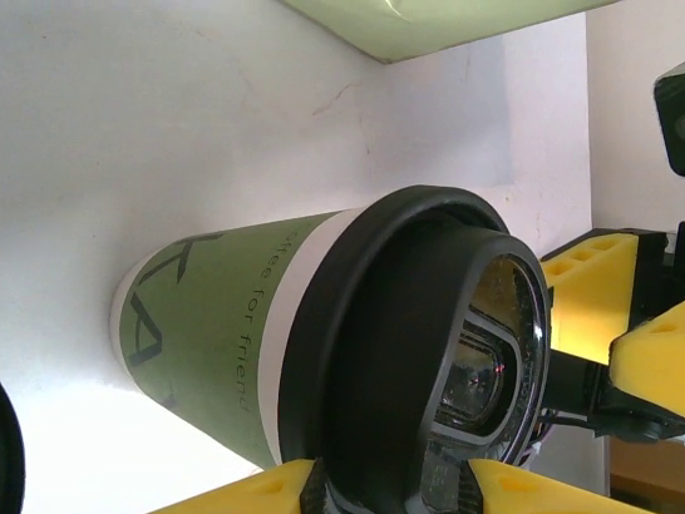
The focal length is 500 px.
Prompt: Verify: TCP axis passes within 4 cm of the black lid @ (1, 444).
Response: no

